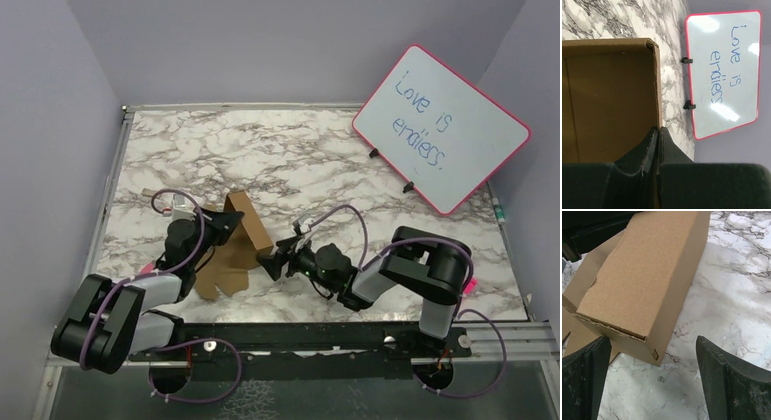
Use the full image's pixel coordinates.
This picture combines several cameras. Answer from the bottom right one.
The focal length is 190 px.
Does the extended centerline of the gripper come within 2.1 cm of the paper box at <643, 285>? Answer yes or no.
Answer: No.
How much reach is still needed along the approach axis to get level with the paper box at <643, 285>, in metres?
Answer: Approximately 0.013 m.
